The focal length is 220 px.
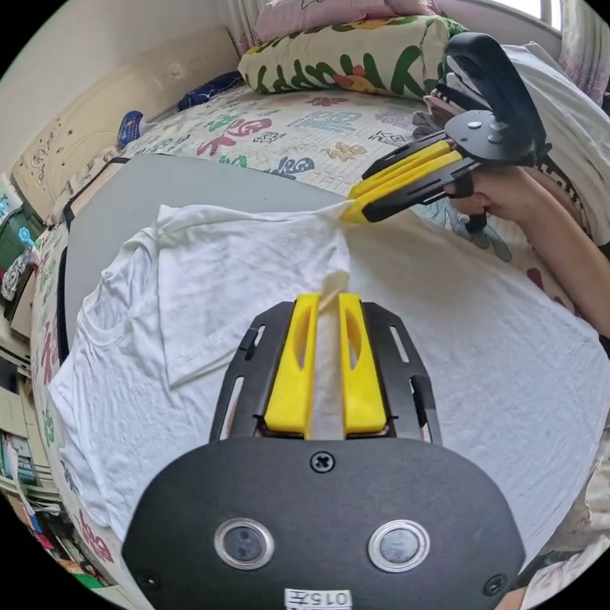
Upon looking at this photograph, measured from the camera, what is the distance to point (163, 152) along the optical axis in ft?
2.205

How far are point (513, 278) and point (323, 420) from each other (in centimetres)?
26.2

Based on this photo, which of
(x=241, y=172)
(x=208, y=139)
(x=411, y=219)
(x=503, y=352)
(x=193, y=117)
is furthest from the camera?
(x=193, y=117)

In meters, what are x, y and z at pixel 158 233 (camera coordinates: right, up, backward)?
(-0.261, 0.120, -0.328)

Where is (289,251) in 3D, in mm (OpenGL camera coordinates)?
(-19, 61, -246)

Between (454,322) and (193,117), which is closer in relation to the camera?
(454,322)

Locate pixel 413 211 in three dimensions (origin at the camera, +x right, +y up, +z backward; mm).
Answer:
(137, 120, -242)

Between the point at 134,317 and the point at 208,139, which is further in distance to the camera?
the point at 208,139

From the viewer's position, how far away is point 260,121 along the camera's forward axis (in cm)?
57.5

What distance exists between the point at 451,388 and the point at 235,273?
0.255 m

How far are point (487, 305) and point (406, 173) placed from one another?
0.160 metres

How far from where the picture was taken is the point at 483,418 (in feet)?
0.452

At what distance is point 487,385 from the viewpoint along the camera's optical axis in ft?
0.487

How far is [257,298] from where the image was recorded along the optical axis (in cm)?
22.8

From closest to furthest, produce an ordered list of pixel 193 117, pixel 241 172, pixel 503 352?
pixel 503 352, pixel 241 172, pixel 193 117

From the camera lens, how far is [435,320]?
0.186 metres

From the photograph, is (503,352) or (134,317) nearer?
(503,352)

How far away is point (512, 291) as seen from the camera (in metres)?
0.175

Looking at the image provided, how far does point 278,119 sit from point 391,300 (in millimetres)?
719

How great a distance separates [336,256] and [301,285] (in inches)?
1.93

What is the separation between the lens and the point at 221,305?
234 millimetres

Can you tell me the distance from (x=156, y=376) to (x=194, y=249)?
0.573 feet

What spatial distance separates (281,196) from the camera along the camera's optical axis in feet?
1.007
